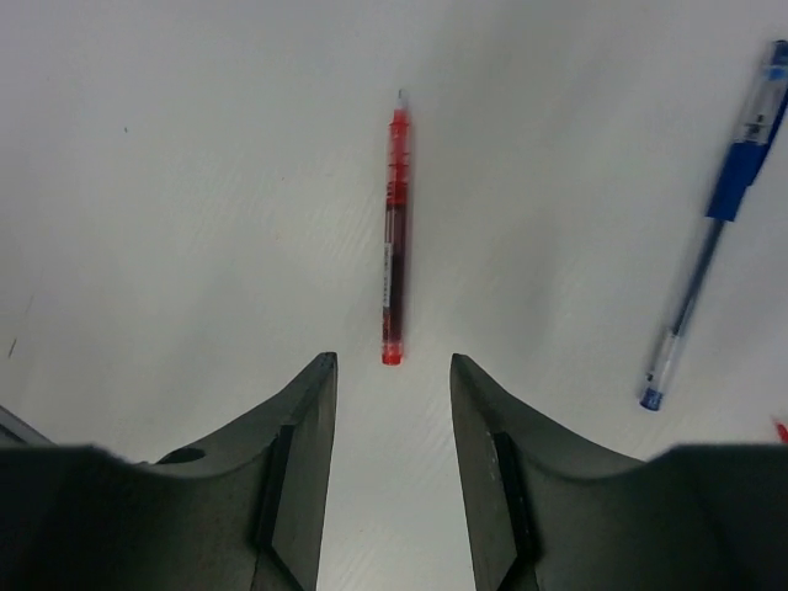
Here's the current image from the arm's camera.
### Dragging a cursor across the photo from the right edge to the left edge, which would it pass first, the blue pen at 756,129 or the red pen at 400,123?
the blue pen

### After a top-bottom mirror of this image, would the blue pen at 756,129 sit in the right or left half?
right

